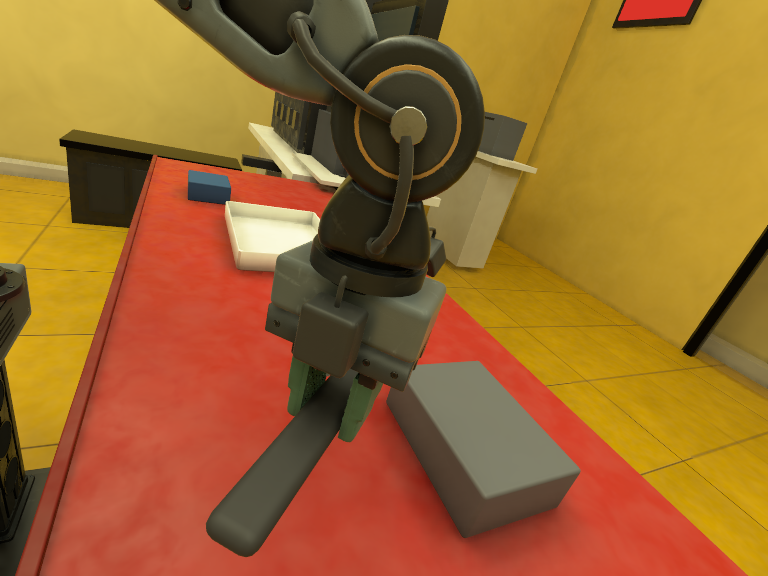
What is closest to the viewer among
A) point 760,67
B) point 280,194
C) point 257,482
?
point 257,482

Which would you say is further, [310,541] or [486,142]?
[486,142]

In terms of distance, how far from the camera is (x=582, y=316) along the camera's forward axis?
3139mm

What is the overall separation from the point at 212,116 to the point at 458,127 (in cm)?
355.3

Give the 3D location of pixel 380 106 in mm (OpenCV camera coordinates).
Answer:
(-1, -74, 160)

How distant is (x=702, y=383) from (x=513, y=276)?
1.565 metres

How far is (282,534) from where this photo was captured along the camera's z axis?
32.2 centimetres

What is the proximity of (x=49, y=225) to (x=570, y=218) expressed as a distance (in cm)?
417.8

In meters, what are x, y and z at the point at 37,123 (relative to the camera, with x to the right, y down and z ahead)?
(-2.447, -1.162, 2.750)

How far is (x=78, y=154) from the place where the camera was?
219.3cm

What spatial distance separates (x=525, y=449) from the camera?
398 millimetres

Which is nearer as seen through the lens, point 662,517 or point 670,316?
point 662,517

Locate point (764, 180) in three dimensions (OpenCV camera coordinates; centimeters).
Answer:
(257.0, -72.6, 263.0)

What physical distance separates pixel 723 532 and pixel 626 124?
3.229 m

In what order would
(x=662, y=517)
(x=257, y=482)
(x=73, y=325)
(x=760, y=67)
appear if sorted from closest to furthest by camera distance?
(x=257, y=482) < (x=662, y=517) < (x=73, y=325) < (x=760, y=67)

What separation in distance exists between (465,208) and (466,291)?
2.374 feet

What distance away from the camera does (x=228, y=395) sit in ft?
1.447

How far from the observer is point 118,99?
9.394 feet

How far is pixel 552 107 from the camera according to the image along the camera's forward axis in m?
4.169

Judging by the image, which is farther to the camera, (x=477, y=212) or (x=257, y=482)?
(x=477, y=212)

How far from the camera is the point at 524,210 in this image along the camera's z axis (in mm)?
4459

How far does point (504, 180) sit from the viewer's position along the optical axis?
3062 mm

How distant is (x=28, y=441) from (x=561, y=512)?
1389 mm
